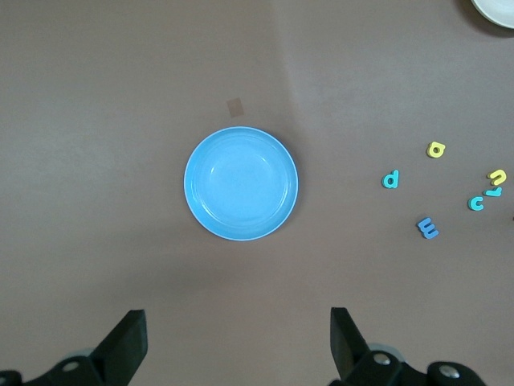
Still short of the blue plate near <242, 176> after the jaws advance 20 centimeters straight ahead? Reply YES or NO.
YES.
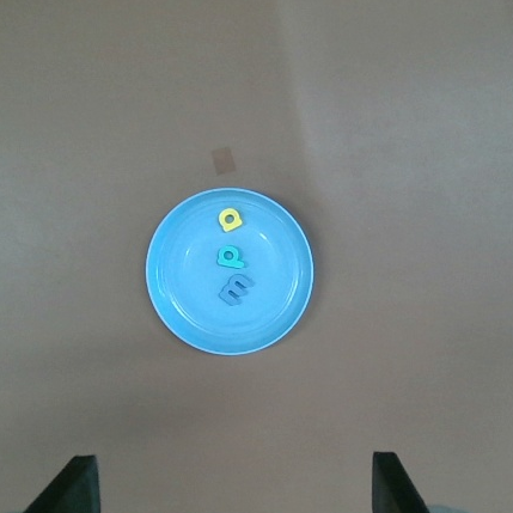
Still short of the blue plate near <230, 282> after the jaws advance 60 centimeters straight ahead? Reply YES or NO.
NO.
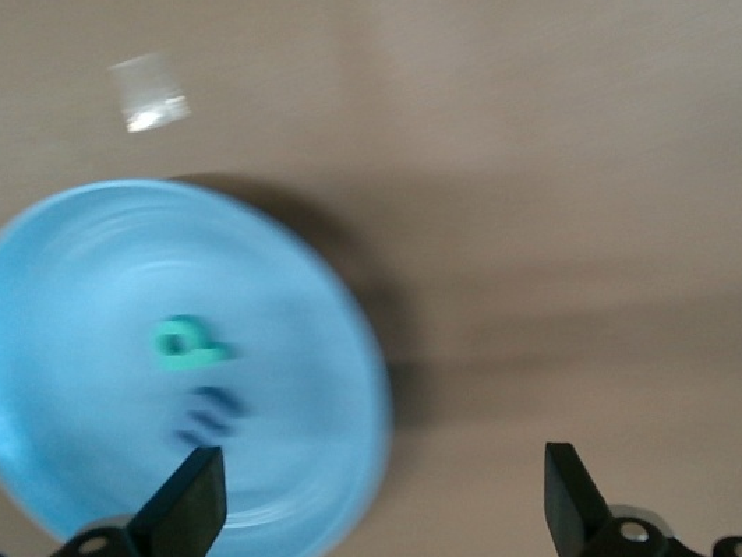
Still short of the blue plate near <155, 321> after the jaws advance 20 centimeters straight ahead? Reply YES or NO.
NO.
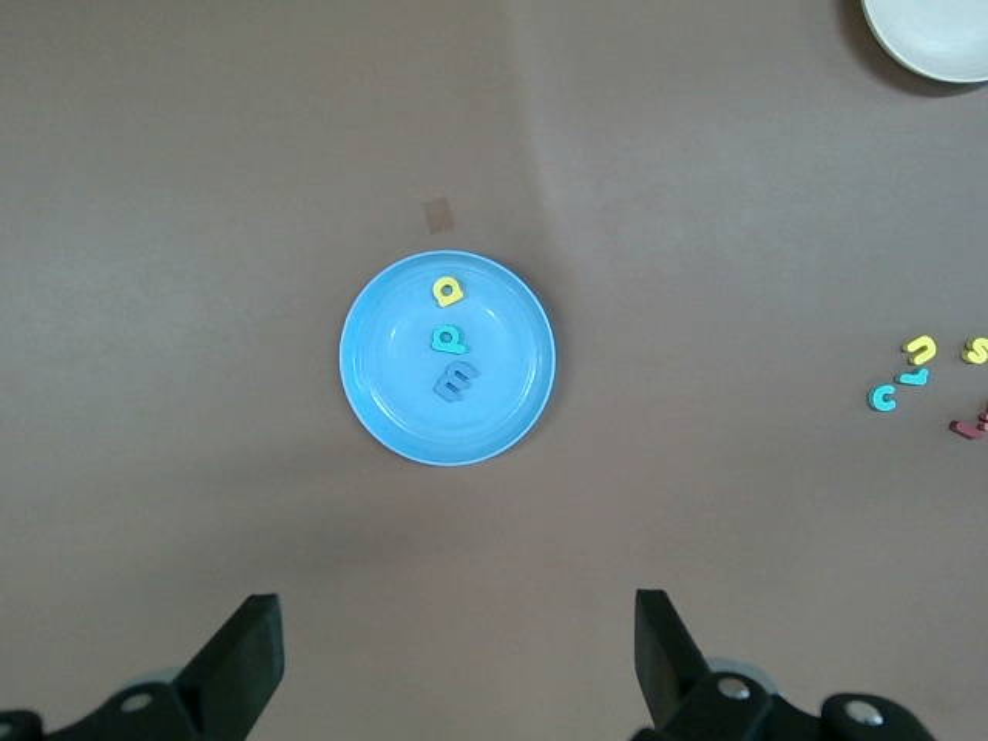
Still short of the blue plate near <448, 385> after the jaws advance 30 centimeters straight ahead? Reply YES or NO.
YES.
